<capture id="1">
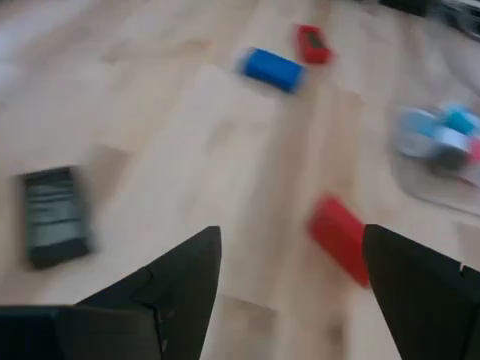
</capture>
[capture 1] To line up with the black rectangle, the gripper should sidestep left.
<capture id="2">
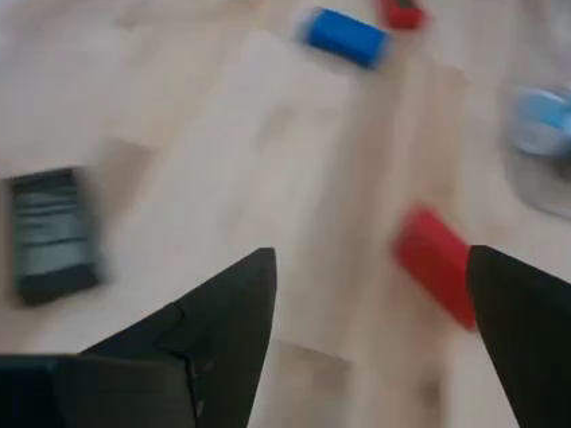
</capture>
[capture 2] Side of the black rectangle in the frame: left.
